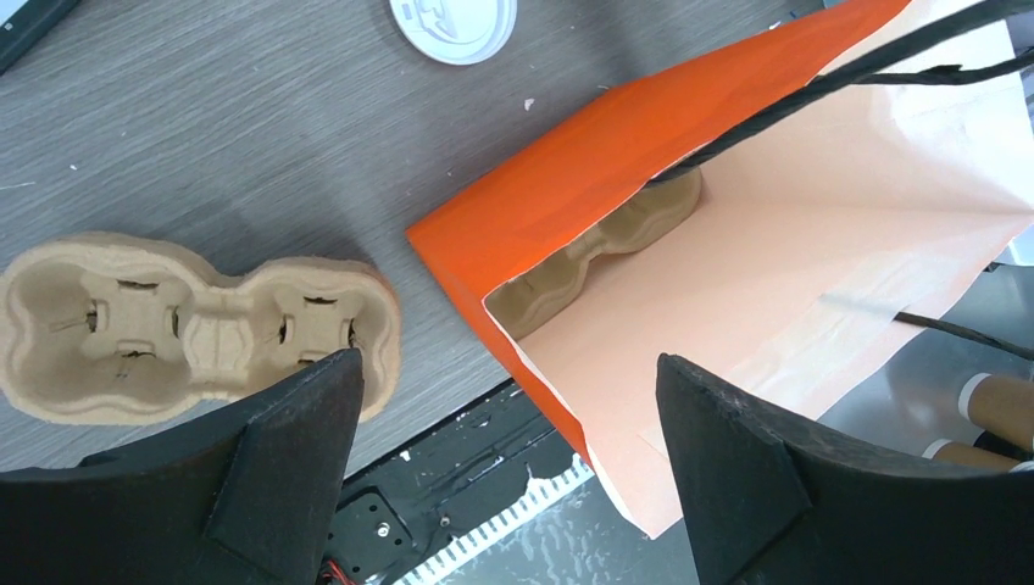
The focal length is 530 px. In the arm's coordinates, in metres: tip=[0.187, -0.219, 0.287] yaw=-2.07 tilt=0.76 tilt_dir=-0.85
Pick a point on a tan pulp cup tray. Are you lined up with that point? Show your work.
Tan pulp cup tray: pixel (138, 334)
Spot straight below the gripper: (402, 262)
Gap right in the image: about -0.170 m
Gap up in the image: about -0.038 m
Image right, in the arm's axes = (cos(yaw), sin(yaw)) = (cos(-2.07), sin(-2.07)) = (-0.479, -0.878)
Image up, in the arm's axes = (-sin(yaw), cos(yaw)) = (0.878, -0.479)
Move = gap right * image right + gap up * image up = -0.170 * (-0.479, -0.878) + (-0.038) * (0.878, -0.479) = (0.048, 0.167) m
New position = tip + move = (0.187, -0.219) + (0.048, 0.167) = (0.235, -0.052) m
Length of the move = sqrt(0.048^2 + 0.167^2) = 0.174 m
Lined up (within 0.02 m)? 0.174 >= 0.02, so no
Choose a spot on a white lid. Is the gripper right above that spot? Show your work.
White lid: pixel (457, 29)
Spot straight below the gripper: (402, 262)
Gap right in the image: about 0.043 m
Gap up in the image: about 0.168 m
Image right, in the arm's axes = (cos(yaw), sin(yaw)) = (cos(-2.07), sin(-2.07)) = (-0.479, -0.878)
Image up, in the arm's axes = (-sin(yaw), cos(yaw)) = (0.878, -0.479)
Move = gap right * image right + gap up * image up = 0.043 * (-0.479, -0.878) + 0.168 * (0.878, -0.479) = (0.127, -0.118) m
New position = tip + move = (0.187, -0.219) + (0.127, -0.118) = (0.314, -0.337) m
Length of the move = sqrt(0.127^2 + (-0.118)^2) = 0.173 m
Lined up (within 0.02 m)? 0.173 >= 0.02, so no
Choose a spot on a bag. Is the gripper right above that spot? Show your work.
Bag: pixel (863, 191)
Spot straight below the gripper: (402, 262)
Gap right in the image: about 0.223 m
Gap up in the image: about 0.051 m
Image right, in the arm's axes = (cos(yaw), sin(yaw)) = (cos(-2.07), sin(-2.07)) = (-0.479, -0.878)
Image up, in the arm's axes = (-sin(yaw), cos(yaw)) = (0.878, -0.479)
Move = gap right * image right + gap up * image up = 0.223 * (-0.479, -0.878) + 0.051 * (0.878, -0.479) = (-0.062, -0.220) m
New position = tip + move = (0.187, -0.219) + (-0.062, -0.220) = (0.125, -0.439) m
Length of the move = sqrt((-0.062)^2 + (-0.220)^2) = 0.229 m
Lined up (within 0.02 m)? 0.229 >= 0.02, so no
